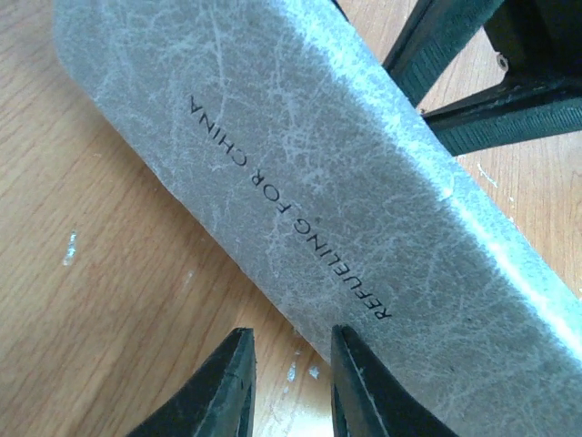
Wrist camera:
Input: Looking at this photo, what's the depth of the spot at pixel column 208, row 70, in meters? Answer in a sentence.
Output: The distance between the lens and the spot at pixel column 208, row 70 is 0.07 meters.
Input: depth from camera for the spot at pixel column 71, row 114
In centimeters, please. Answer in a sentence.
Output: The spot at pixel column 71, row 114 lies at roughly 12 centimeters from the camera.
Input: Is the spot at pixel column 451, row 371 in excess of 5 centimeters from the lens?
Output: yes
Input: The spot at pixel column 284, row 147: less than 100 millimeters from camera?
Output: yes
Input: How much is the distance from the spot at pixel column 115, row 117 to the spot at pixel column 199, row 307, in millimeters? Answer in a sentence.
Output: The direct distance between the spot at pixel column 115, row 117 and the spot at pixel column 199, row 307 works out to 63 millimeters.
